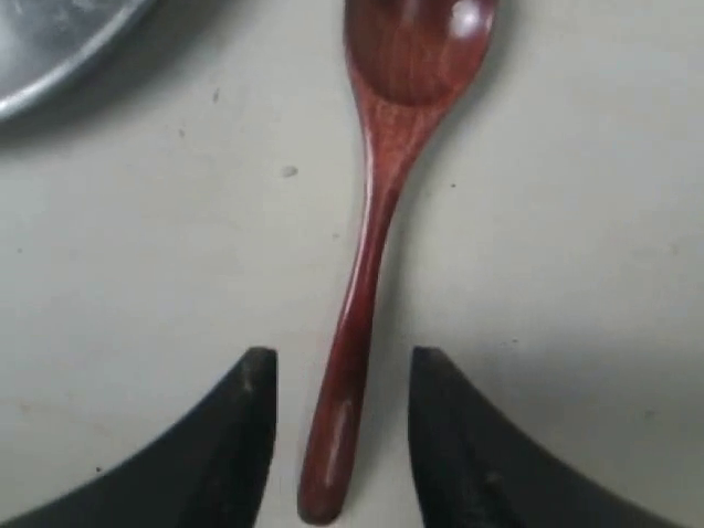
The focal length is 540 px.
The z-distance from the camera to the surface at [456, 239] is 16.6 centimetres.
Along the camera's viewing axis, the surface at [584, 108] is 16.4 centimetres out.
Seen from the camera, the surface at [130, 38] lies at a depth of 14.5 centimetres.
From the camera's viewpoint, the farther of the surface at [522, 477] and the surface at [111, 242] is the surface at [111, 242].
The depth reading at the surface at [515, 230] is 16.8 centimetres.
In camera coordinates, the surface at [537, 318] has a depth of 17.3 centimetres.
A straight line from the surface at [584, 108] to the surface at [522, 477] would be 12.8 centimetres long.
